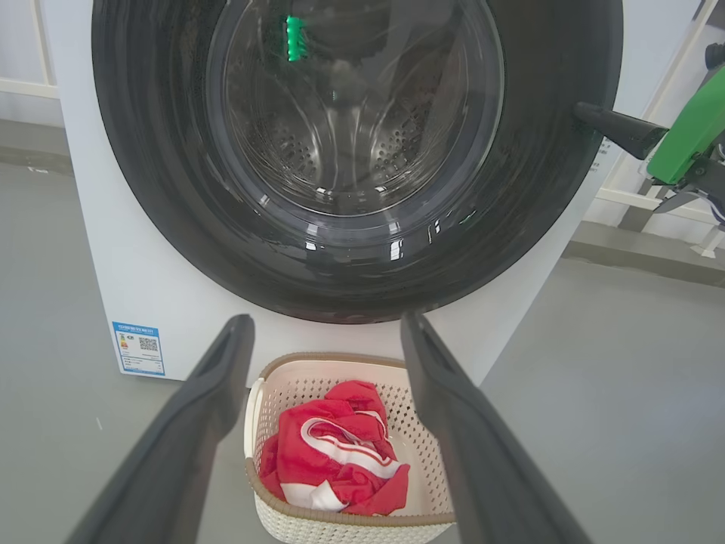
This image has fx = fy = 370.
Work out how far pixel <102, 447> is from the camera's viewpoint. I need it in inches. 19.3
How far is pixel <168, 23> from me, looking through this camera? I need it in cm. 31.8
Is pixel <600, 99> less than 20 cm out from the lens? No.
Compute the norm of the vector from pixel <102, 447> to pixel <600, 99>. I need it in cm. 73.9
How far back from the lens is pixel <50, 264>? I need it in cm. 79.7
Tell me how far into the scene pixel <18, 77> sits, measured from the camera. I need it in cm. 114.9
